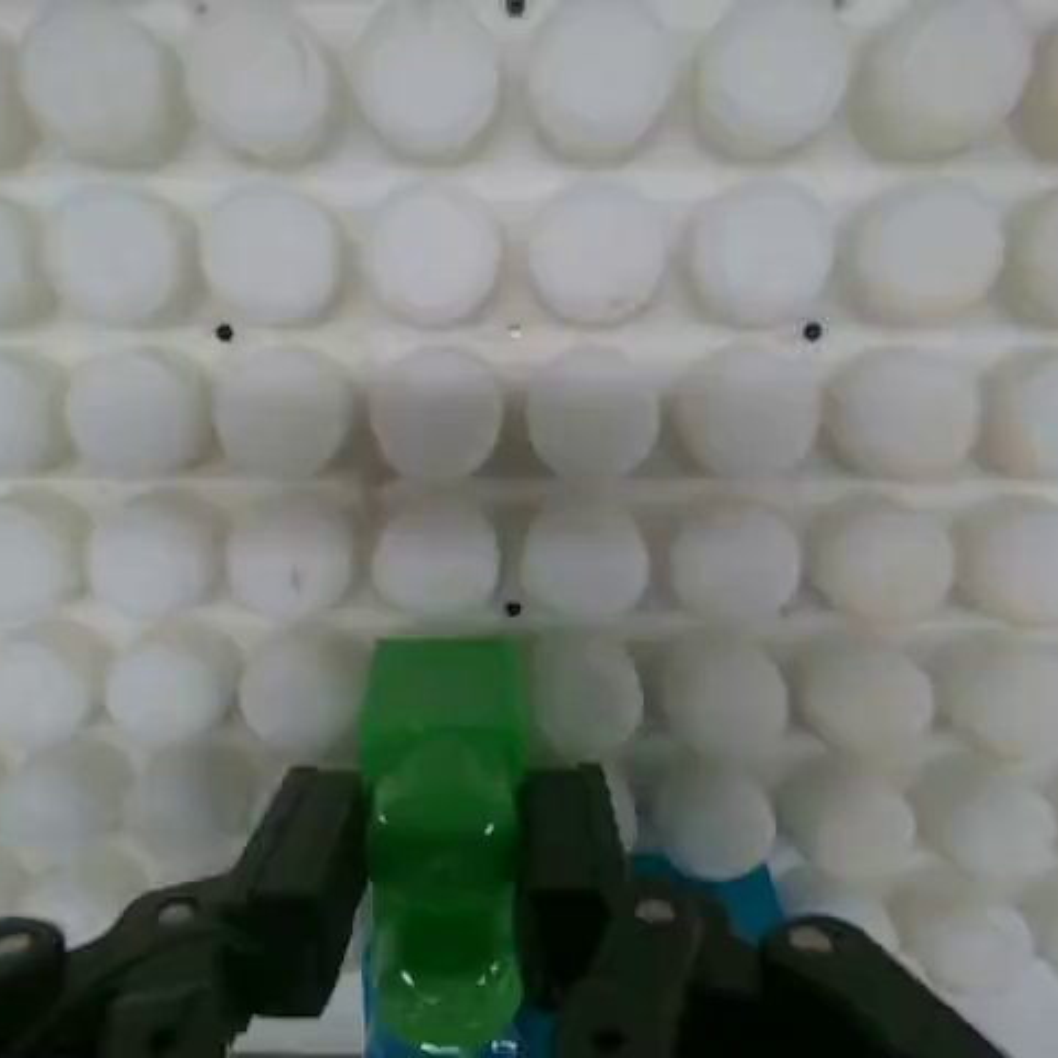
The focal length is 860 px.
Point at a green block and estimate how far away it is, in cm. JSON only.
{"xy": [446, 699], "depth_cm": 15.2}
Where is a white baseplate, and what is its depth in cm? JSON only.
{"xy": [843, 530], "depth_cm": 17.7}
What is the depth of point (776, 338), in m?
0.178
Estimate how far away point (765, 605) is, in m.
0.179
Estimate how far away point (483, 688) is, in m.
0.158
